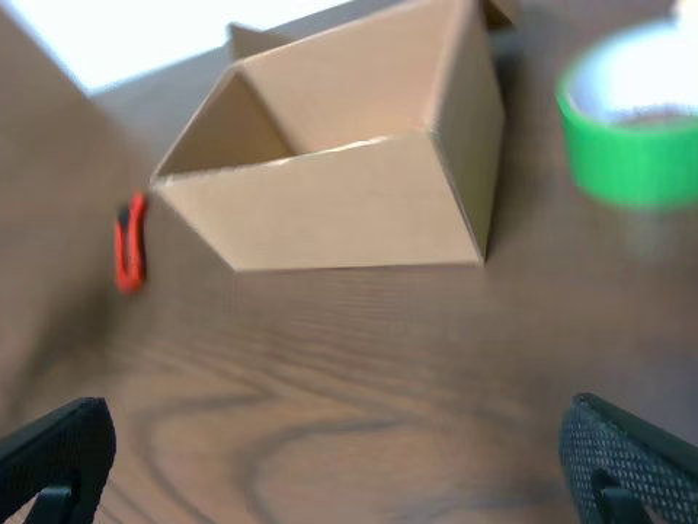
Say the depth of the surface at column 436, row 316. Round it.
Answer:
26 cm
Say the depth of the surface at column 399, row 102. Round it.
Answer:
35 cm
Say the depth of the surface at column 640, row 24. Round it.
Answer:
34 cm
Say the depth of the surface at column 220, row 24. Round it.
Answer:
73 cm
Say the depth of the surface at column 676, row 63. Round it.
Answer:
26 cm
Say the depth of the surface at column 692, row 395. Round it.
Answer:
19 cm
